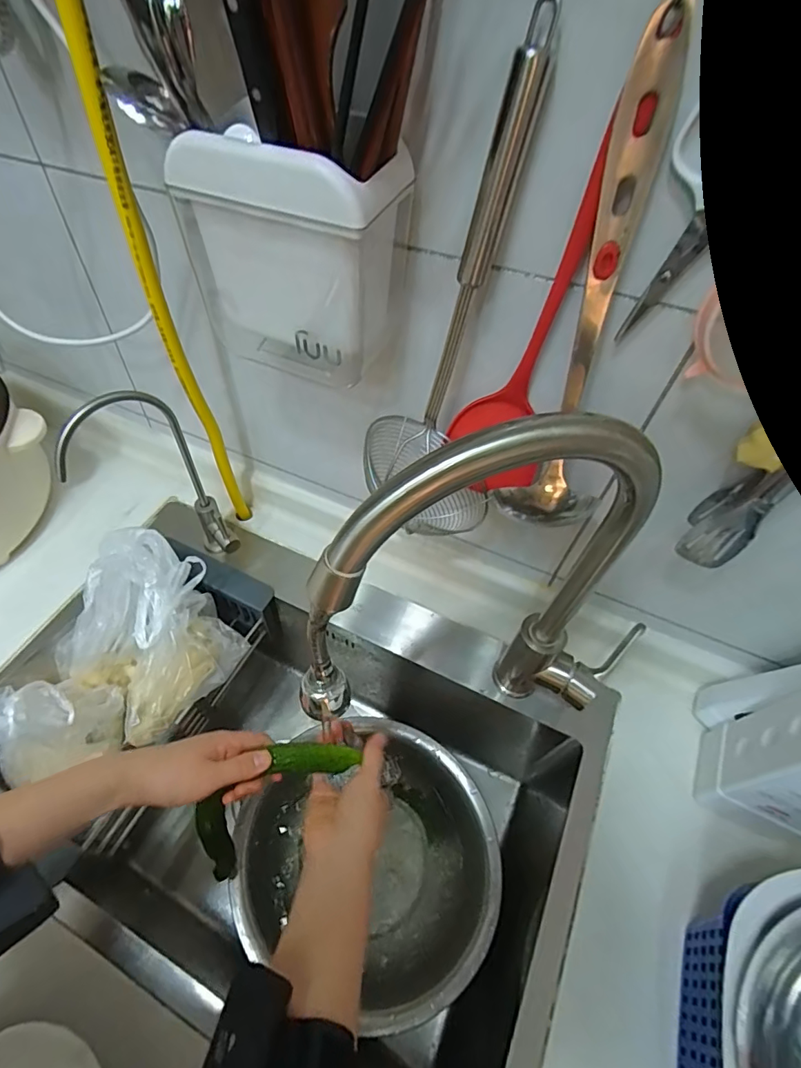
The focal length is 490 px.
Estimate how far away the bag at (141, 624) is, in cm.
56.8
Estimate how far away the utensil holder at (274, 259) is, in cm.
37.1
